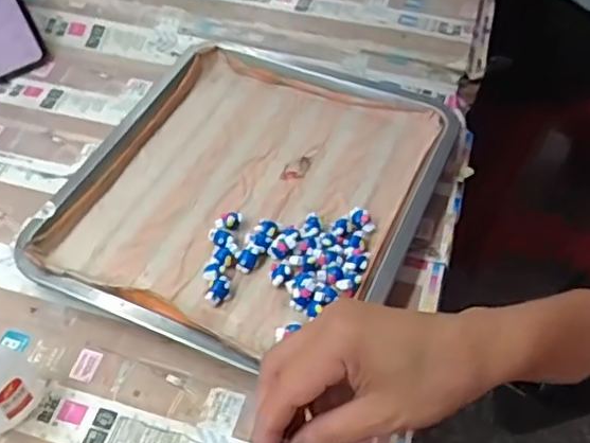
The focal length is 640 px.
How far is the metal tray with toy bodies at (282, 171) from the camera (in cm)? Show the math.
Endpoints: (75, 171), (386, 300)
Physical span ~ 27.2 cm
Apparent span = sqrt((386 - 75)**2 + (300 - 171)**2) = 337 px
Distance from the camera = focal length * physical span / apparent span = 640 * 27.2 / 337 = 51.7 cm
